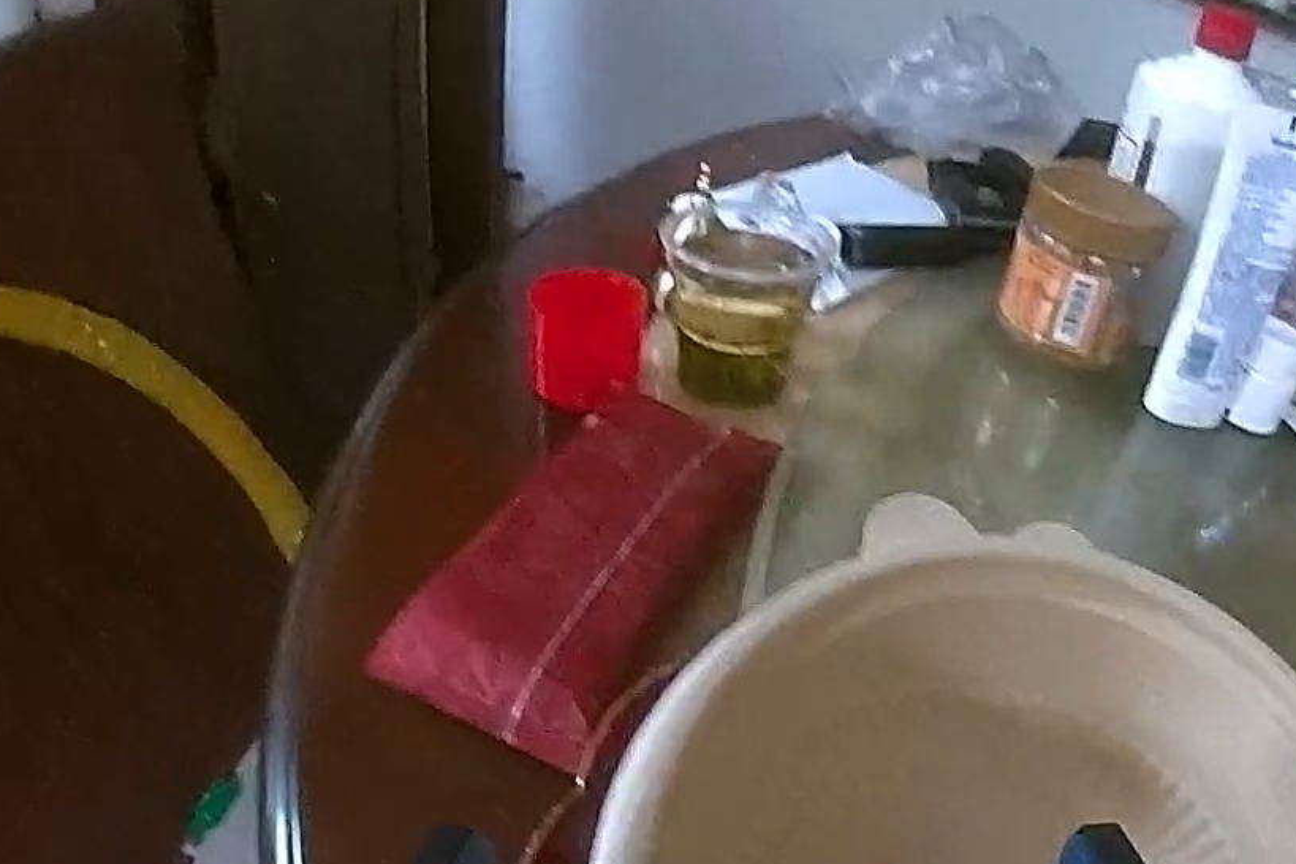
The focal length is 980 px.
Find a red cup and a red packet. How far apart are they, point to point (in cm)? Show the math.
Red cup: at (586, 329), depth ≈ 40.9 cm
Red packet: at (583, 567), depth ≈ 33.1 cm
Offset across the image ≈ 10.6 cm
Depth offset = 40.9 - 33.1 = 7.8 cm
Distance = √(offset across the image² + depth offset²) = √(10.6² + 7.8²) = 13.2 cm
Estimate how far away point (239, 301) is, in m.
1.048
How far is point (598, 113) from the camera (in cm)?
169.9
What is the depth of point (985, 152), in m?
0.654
